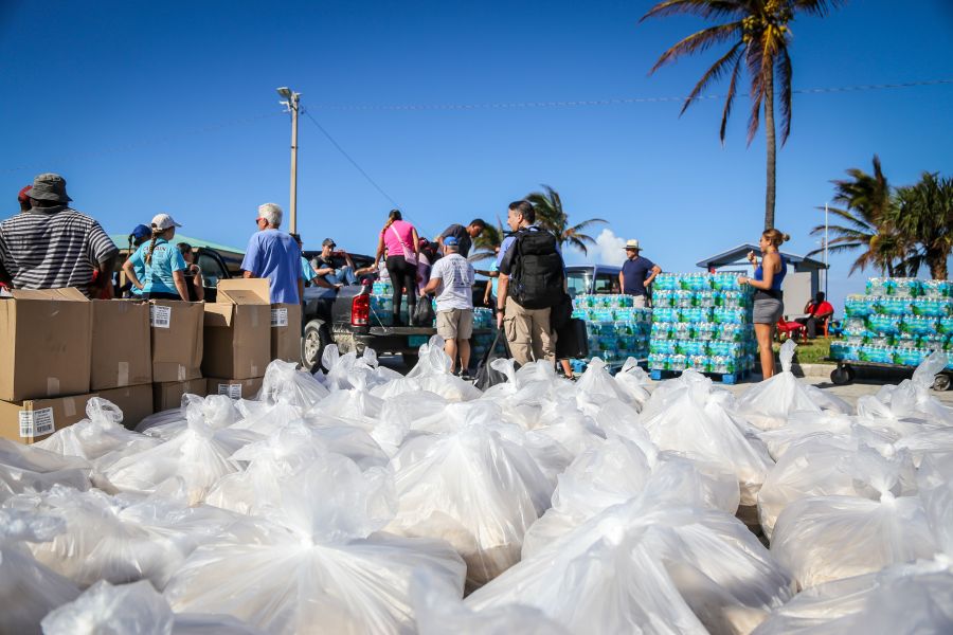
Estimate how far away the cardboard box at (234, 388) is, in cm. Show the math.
Endpoints: (206, 388), (261, 387)
Actual size ≈ 34.2 cm
Apparent size = √((261 − 206)² + (388 − 387)²) = 55 px
Focal length ≈ 620 px
Depth = focal length × actual size ÷ apparent size = 620 × 34.2 ÷ 55 = 385.5 cm
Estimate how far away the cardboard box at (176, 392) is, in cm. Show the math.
Endpoints: (152, 398), (207, 392)
Actual size ≈ 31.5 cm
Apparent size = √((207 − 152)² + (398 − 392)²) = 55 px
Depth = focal length × actual size ÷ apparent size = 620 × 31.5 ÷ 55 = 355.1 cm
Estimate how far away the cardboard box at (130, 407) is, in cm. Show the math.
Endpoints: (95, 393), (152, 393)
Actual size ≈ 31.1 cm
Apparent size = 152 − 95 = 57 px
Depth = focal length × actual size ÷ apparent size = 620 × 31.1 ÷ 57 = 338.3 cm
